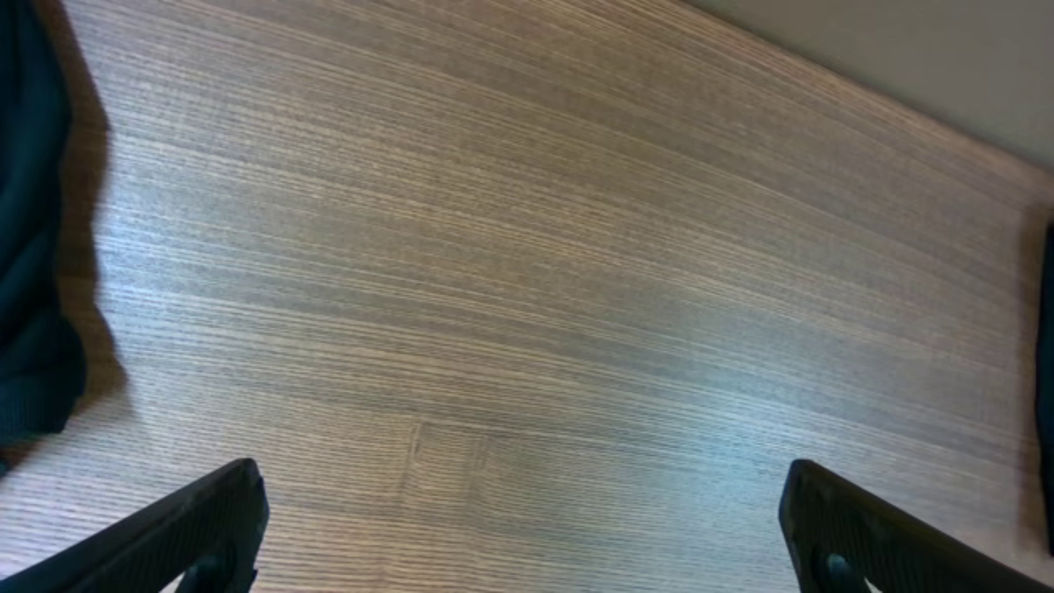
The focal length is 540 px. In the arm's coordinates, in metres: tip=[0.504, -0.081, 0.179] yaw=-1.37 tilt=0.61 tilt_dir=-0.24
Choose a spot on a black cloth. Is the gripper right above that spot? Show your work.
Black cloth: at (41, 353)
Where the gripper would land: (421, 392)
Gap right in the image ≈ -0.151 m
Gap up in the image ≈ 0.019 m
Image right, in the arm's axes = (cos(yaw), sin(yaw)) = (cos(-1.37), sin(-1.37)) = (0.199, -0.980)
Image up, in the arm's axes = (-sin(yaw), cos(yaw)) = (0.980, 0.199)
Move = gap right × image right + gap up × image up = -0.151 × (0.199, -0.980) + 0.019 × (0.980, 0.199) = (-0.011, 0.152) m
Target = tip + move = (0.504, -0.081) + (-0.011, 0.152) = (0.493, 0.071) m
Length of the move = √((-0.011)² + 0.152²) = 0.152 m
Lined up (within 0.02 m)? 0.152 ≥ 0.02, so no
